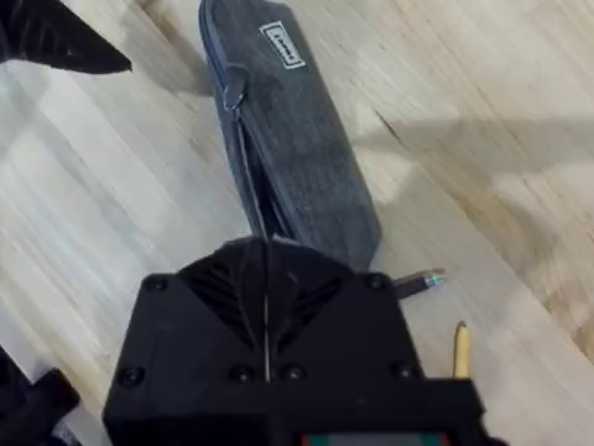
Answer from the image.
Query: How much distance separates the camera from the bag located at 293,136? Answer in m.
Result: About 0.303 m from the camera.
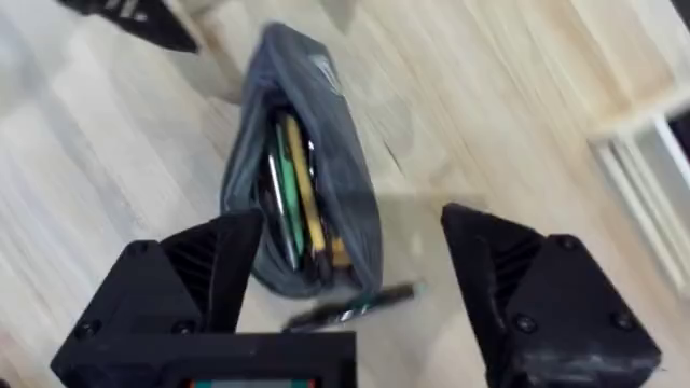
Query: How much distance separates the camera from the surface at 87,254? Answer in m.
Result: About 0.359 m from the camera.
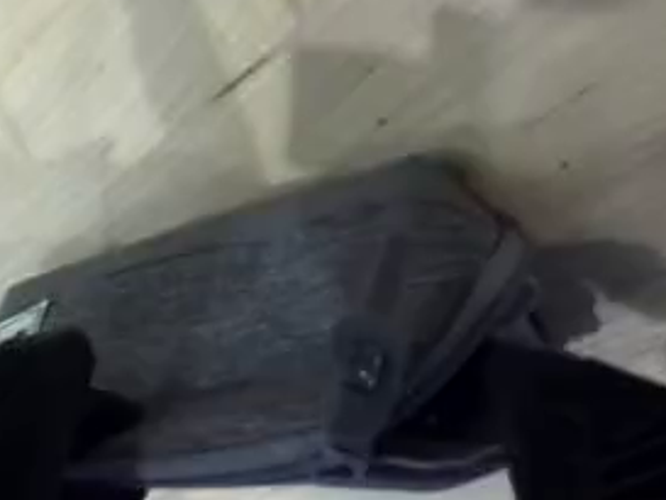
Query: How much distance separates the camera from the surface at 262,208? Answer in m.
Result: About 0.273 m from the camera.
